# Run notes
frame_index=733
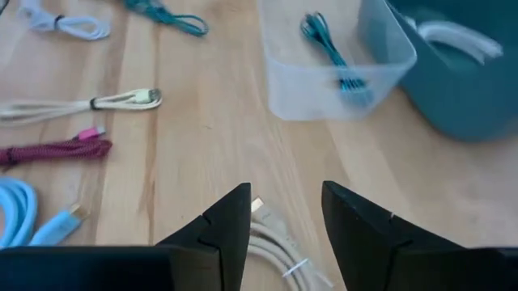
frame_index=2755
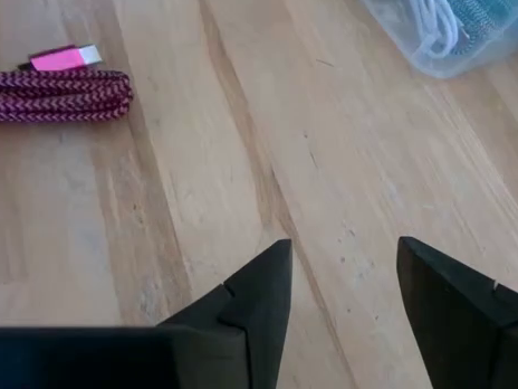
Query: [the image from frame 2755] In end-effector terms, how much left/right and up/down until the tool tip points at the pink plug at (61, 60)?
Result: left: 112 mm, up: 53 mm
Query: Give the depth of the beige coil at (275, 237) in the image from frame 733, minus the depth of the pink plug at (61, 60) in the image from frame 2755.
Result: 83 mm
